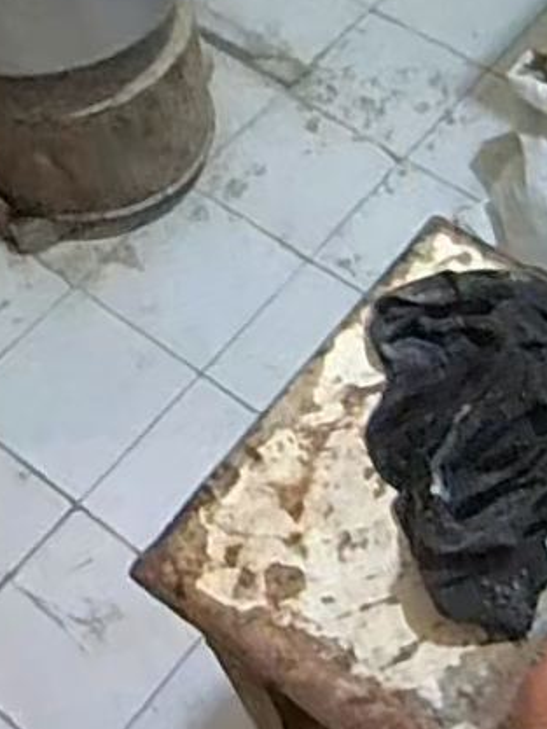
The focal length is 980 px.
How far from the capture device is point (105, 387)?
1.655m

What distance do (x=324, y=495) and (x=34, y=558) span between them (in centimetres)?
90.3

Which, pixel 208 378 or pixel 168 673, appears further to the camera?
pixel 208 378

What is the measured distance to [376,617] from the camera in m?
0.673

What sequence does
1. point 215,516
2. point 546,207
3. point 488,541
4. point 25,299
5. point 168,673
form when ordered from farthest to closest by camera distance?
point 25,299 → point 546,207 → point 168,673 → point 215,516 → point 488,541

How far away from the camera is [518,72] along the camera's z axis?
1.606 m

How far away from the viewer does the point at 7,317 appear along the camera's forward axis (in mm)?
1732

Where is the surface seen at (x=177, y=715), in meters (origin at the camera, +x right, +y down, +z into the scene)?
(-0.136, 0.501, 1.392)

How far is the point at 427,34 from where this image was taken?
2.054m

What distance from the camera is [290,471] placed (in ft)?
2.392

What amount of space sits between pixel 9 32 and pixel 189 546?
1.063 metres

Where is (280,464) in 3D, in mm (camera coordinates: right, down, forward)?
(6, 75, 732)

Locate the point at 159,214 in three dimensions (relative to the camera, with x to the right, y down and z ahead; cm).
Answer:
(-20.2, -26.9, 179.4)

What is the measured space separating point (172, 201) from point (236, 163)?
15.0 centimetres

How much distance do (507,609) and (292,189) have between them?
1.280 metres

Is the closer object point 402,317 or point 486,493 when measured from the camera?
point 486,493

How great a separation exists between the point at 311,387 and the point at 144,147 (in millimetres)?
1005

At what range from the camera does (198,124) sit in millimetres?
1718

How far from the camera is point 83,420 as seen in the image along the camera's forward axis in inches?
63.91

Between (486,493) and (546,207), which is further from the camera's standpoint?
(546,207)

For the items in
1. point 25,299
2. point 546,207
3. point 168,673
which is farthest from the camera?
point 25,299

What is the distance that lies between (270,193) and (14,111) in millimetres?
470

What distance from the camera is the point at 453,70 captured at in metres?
1.972
